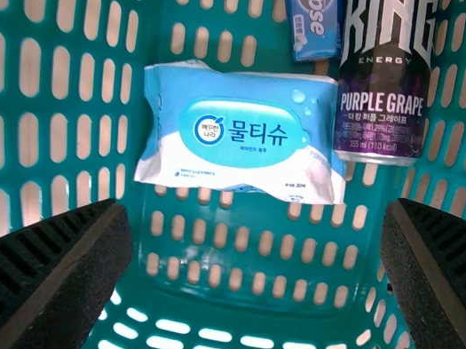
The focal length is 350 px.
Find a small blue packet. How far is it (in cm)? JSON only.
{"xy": [313, 15], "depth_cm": 22.6}
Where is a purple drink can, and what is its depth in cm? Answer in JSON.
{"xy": [385, 77], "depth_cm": 20.0}
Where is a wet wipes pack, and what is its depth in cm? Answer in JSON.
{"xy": [240, 135], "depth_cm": 22.4}
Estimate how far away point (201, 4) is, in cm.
25.1
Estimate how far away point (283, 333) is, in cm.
28.1
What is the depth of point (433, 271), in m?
0.082
